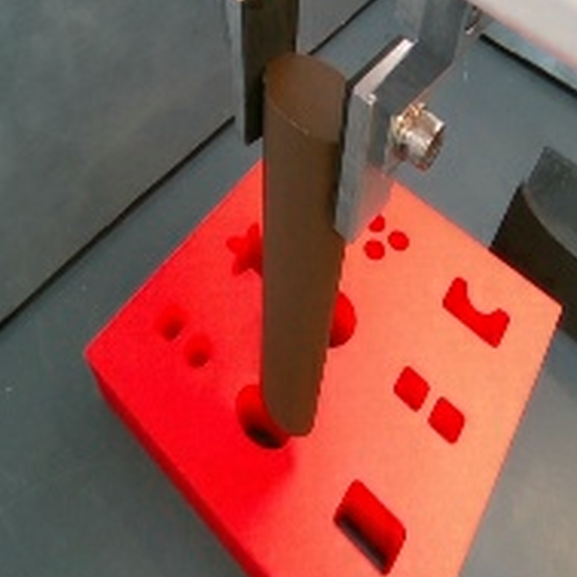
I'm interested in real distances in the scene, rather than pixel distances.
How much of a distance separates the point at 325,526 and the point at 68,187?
275 mm

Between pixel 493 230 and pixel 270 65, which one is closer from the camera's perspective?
pixel 270 65

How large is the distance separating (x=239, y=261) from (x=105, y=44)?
18.2 centimetres

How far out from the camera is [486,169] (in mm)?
460

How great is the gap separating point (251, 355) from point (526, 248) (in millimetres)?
223

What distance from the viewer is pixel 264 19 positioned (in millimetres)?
135

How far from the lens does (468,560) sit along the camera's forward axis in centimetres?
30.6

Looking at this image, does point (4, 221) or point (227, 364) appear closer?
point (227, 364)

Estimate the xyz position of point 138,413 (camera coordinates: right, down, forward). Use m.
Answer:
(-0.089, 0.055, 0.283)

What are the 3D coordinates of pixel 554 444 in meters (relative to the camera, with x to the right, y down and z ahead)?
(0.187, 0.082, 0.343)

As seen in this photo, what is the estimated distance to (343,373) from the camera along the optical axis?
302mm

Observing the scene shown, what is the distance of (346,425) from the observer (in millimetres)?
287

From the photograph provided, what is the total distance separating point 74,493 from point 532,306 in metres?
0.320

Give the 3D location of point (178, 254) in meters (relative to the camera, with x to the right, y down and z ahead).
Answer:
(-0.077, -0.018, 0.335)

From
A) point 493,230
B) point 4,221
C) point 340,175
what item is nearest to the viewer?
point 340,175

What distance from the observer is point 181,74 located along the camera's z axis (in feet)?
1.411

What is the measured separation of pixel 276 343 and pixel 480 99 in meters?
0.405

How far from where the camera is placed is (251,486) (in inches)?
10.58

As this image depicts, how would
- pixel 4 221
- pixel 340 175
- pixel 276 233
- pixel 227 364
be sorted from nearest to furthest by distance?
pixel 340 175
pixel 276 233
pixel 227 364
pixel 4 221

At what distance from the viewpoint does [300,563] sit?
25.3cm

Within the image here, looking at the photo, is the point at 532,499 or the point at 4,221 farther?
the point at 4,221

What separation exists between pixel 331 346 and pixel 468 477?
125 mm

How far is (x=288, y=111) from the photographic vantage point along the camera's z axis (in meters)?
0.134
